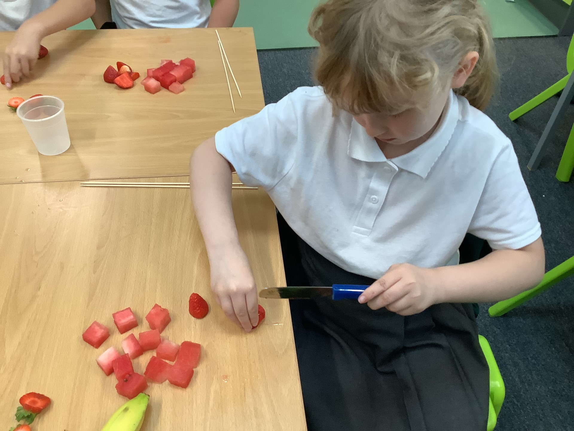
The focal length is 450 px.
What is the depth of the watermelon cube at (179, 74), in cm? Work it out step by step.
Edge pixels: (176, 80), (191, 68)
Real size ≈ 4.9 cm
Apparent size = sqrt((191 - 176)^2 + (80 - 68)^2) = 19 px
Depth = focal length * real size / apparent size = 450 * 4.9 / 19 = 116.1 cm
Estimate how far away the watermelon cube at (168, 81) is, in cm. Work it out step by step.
Edge pixels: (161, 86), (173, 74)
Real size ≈ 4.2 cm
Apparent size = sqrt((173 - 161)^2 + (86 - 74)^2) = 17 px
Depth = focal length * real size / apparent size = 450 * 4.2 / 17 = 111.2 cm
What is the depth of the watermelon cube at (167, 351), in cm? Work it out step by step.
Edge pixels: (157, 346), (177, 354)
Real size ≈ 3.1 cm
Apparent size = sqrt((177 - 157)^2 + (354 - 346)^2) = 22 px
Depth = focal length * real size / apparent size = 450 * 3.1 / 22 = 63.4 cm
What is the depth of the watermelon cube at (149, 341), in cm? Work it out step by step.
Edge pixels: (139, 343), (160, 337)
Real size ≈ 3.2 cm
Apparent size = sqrt((160 - 139)^2 + (343 - 337)^2) = 22 px
Depth = focal length * real size / apparent size = 450 * 3.2 / 22 = 65.5 cm
